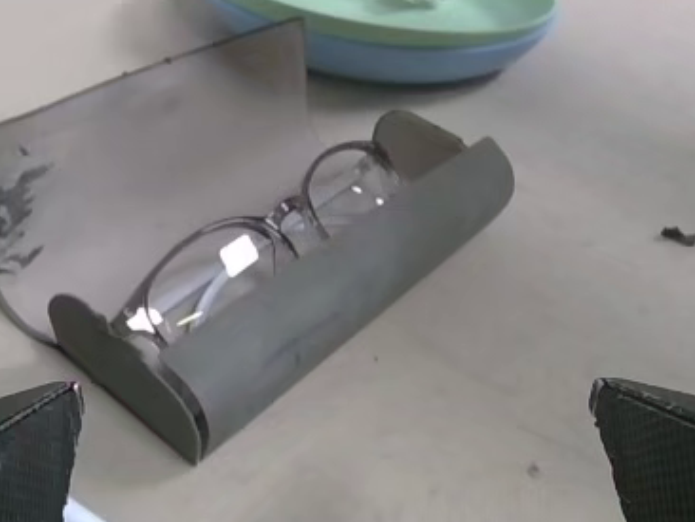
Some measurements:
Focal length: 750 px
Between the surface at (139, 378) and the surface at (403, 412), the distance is 8 centimeters.
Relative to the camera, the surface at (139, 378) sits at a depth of 18 centimeters.
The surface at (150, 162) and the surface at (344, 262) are 8 centimeters apart.
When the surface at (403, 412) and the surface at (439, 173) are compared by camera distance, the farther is the surface at (439, 173).
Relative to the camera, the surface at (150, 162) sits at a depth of 25 centimeters.
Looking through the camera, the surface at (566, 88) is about 39 centimeters away.
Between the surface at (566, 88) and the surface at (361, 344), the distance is 22 centimeters.
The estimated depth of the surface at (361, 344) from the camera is 23 centimeters.
